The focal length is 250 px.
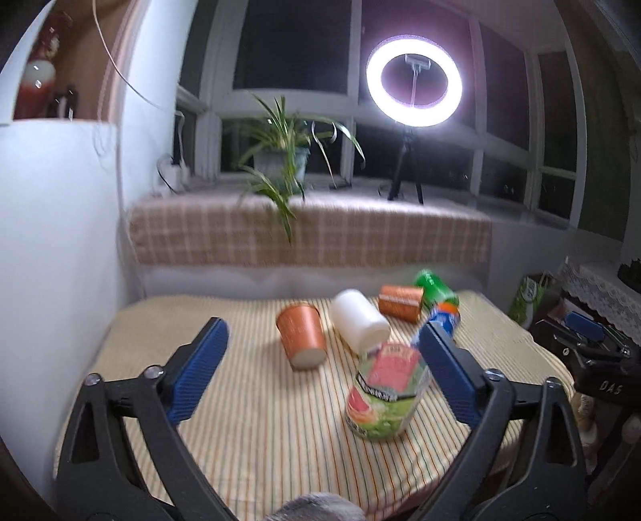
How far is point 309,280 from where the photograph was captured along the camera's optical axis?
553 mm

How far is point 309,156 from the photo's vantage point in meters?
1.197

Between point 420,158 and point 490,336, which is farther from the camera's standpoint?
point 420,158

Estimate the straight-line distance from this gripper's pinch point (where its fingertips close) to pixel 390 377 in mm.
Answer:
132

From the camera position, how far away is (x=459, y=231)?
566 mm

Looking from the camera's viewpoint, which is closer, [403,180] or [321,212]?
[321,212]

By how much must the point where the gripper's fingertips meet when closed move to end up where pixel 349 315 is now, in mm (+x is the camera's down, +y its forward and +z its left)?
(60, 242, -45)

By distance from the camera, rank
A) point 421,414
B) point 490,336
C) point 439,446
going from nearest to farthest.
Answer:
point 439,446
point 421,414
point 490,336

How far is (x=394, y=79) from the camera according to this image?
0.525 meters

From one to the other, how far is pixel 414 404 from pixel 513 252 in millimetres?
713

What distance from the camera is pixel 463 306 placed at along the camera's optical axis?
51.1cm

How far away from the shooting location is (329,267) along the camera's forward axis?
547 mm

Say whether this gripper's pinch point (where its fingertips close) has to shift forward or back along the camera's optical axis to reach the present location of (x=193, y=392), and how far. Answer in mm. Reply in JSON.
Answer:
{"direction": "back", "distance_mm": 61}

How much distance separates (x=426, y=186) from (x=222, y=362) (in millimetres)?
1400

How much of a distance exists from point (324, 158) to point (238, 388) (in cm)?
115.5

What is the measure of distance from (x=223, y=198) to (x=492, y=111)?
1769 mm

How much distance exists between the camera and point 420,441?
21.6cm

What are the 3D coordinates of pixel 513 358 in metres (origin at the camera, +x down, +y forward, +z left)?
(0.198, 0.329, -0.363)

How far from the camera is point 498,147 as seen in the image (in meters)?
1.263

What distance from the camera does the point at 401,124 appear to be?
0.568 m

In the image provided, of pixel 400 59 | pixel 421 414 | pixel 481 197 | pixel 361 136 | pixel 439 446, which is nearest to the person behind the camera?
pixel 439 446

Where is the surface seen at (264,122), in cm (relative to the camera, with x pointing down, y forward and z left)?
(-66.0, 108.7, 28.5)

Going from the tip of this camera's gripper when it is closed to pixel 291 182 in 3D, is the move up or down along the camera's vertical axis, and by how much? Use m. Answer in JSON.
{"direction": "up", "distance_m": 0.168}

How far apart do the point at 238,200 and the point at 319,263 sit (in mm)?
222

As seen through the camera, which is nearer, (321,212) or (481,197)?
(321,212)

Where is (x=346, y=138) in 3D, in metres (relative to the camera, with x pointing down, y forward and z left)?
(-0.588, 1.163, -0.129)

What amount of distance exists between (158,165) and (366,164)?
101.0 centimetres
